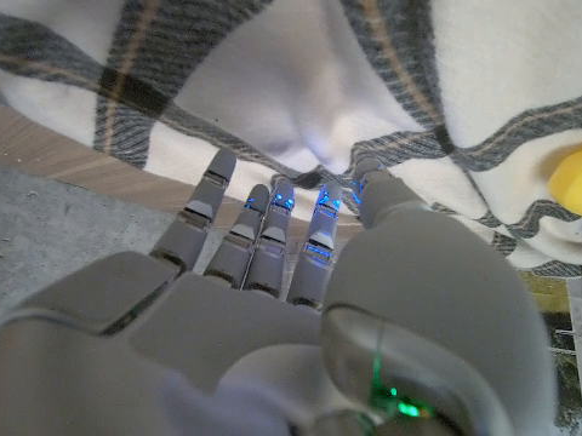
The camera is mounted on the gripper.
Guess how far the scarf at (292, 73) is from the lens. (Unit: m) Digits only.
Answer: 0.146
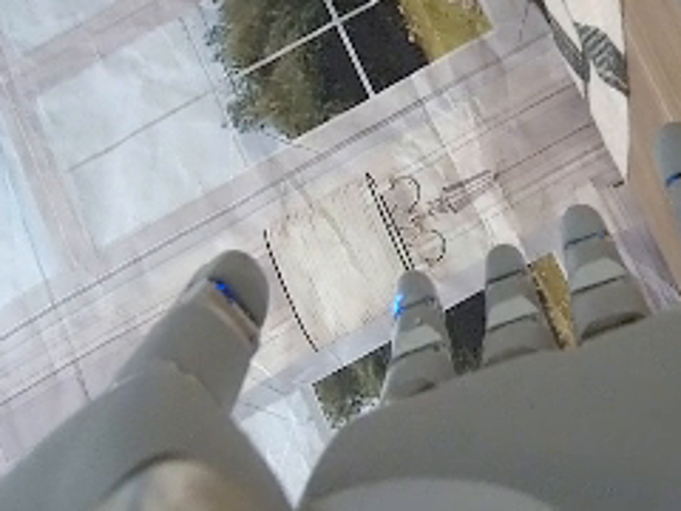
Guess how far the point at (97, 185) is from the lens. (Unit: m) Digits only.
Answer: 0.620
